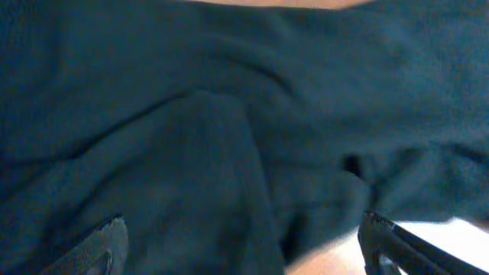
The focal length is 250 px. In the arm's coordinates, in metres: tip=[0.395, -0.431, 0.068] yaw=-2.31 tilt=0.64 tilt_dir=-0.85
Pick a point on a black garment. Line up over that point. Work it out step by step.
Black garment: at (194, 114)
Spot straight below the gripper: (235, 209)
Error right in the image: about -0.028 m
Error up in the image: about 0.060 m
Image right, in the arm's axes = (cos(yaw), sin(yaw)) = (cos(-2.31), sin(-2.31)) = (-0.674, -0.739)
Image up, in the arm's axes = (-sin(yaw), cos(yaw)) = (0.739, -0.674)
Move = error right * image right + error up * image up = -0.028 * (-0.674, -0.739) + 0.060 * (0.739, -0.674) = (0.063, -0.020) m
New position = tip + move = (0.395, -0.431) + (0.063, -0.020) = (0.458, -0.451) m
Distance to move = sqrt(0.063^2 + (-0.020)^2) = 0.066 m
Lined up already (within 0.02 m)? 0.066 >= 0.02, so no
